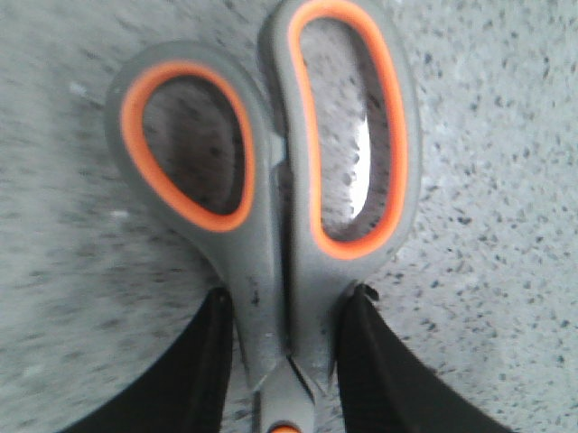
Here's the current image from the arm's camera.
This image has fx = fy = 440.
Where along the depth axis is the scissors at (x=271, y=188), counting from the camera, in centimeters?
The distance between the camera and the scissors at (x=271, y=188) comes out to 10.9 cm.

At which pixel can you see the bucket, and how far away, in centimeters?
I can't find the bucket in this picture.

